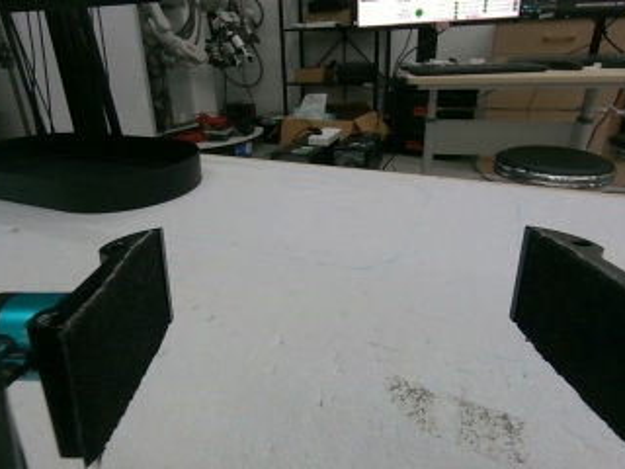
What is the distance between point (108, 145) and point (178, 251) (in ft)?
1.041

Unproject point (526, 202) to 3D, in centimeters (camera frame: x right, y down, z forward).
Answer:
(17.8, -2.7, 36.0)

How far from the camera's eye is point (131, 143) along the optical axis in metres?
0.516

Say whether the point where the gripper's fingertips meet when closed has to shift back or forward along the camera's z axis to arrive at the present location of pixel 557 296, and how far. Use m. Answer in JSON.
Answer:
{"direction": "back", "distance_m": 0.025}

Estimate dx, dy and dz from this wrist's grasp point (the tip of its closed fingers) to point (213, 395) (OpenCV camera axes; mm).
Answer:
(-45, 59, 59)

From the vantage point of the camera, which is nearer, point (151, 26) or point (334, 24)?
point (151, 26)

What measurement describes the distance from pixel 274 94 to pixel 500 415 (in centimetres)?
324.3

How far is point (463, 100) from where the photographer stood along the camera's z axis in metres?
2.536

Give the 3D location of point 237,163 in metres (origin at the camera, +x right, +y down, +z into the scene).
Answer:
(-0.088, -0.083, 0.494)

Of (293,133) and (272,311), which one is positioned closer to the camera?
(272,311)

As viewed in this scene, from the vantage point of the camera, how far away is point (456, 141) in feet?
5.852

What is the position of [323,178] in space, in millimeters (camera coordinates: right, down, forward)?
(11, -57, 433)

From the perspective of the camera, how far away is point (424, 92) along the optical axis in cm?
268.3

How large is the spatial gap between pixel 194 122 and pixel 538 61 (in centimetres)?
204.3

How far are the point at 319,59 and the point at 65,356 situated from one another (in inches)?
133.56

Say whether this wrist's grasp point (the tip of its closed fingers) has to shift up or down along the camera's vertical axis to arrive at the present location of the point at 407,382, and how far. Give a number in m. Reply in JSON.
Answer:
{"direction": "down", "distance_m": 0.055}

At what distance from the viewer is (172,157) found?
484mm

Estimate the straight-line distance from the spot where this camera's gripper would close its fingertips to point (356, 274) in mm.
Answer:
148

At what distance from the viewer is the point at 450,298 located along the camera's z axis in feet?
0.764

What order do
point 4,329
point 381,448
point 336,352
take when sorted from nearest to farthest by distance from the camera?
point 4,329
point 381,448
point 336,352

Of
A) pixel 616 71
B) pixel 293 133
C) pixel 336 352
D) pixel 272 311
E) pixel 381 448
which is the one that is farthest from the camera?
pixel 293 133

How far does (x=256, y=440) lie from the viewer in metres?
0.153

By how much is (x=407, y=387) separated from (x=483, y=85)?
1.318 metres

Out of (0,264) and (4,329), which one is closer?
(4,329)

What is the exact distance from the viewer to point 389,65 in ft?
9.999

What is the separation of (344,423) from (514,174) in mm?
1222

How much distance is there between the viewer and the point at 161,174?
371mm
